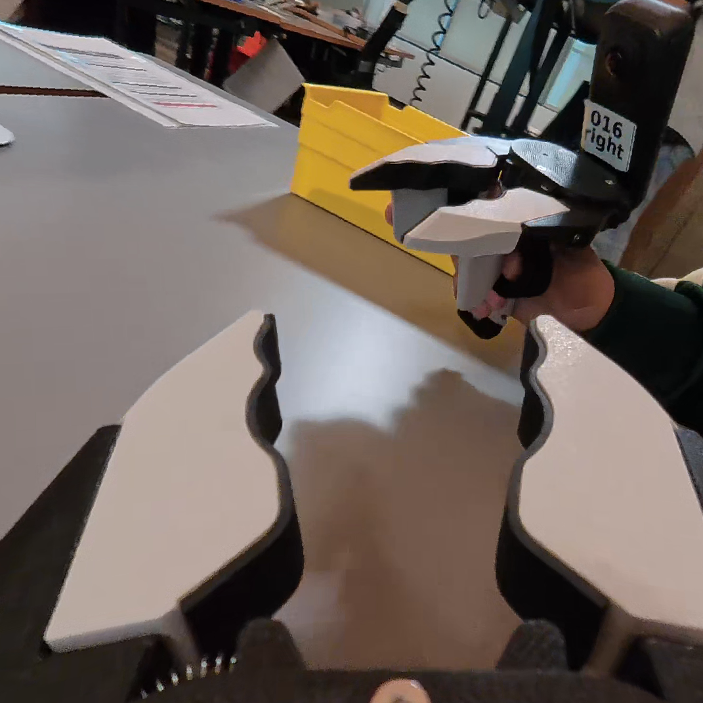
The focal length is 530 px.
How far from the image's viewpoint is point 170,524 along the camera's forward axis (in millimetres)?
76

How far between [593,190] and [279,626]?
27.8cm

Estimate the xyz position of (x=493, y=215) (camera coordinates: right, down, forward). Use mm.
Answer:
(68, -64, 240)

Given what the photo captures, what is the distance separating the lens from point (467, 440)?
301 millimetres

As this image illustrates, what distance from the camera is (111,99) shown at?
603 mm

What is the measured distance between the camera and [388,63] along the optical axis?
466.5 centimetres

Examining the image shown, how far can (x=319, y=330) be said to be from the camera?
0.35m

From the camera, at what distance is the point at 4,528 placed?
0.606 feet

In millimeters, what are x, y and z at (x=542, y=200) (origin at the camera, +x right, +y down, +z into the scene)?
(100, -78, 262)

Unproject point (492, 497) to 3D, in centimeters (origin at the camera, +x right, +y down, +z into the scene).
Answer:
(7.5, 7.5, 26.6)

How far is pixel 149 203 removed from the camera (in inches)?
16.52

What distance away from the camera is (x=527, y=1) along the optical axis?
2.24 m

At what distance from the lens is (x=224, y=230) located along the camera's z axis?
424 mm
